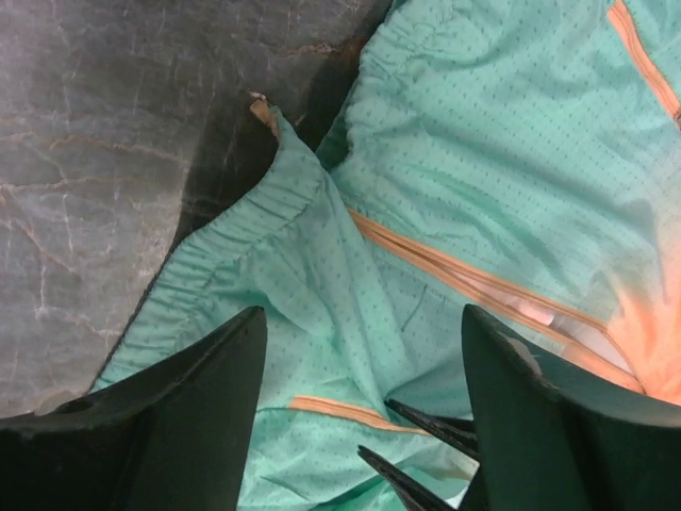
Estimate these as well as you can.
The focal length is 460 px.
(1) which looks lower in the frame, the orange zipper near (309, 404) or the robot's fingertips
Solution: The orange zipper near (309, 404).
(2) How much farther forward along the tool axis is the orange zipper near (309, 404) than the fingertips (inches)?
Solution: 0.9
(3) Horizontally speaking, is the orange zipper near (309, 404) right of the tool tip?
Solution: No.
